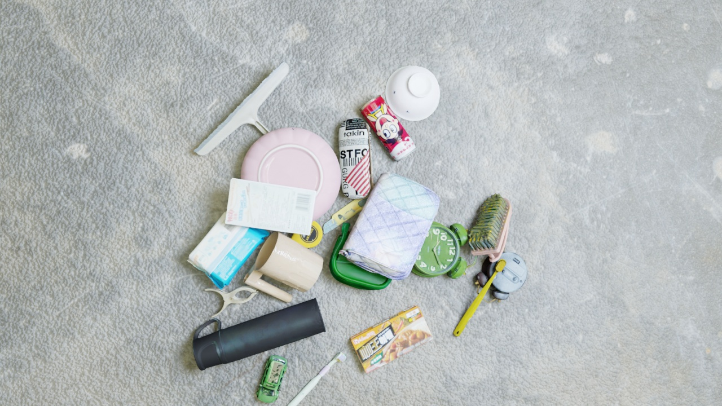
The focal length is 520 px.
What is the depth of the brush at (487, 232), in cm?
105.5
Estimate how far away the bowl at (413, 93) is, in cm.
105.6
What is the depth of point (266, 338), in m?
0.954
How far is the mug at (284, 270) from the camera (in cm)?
98.7
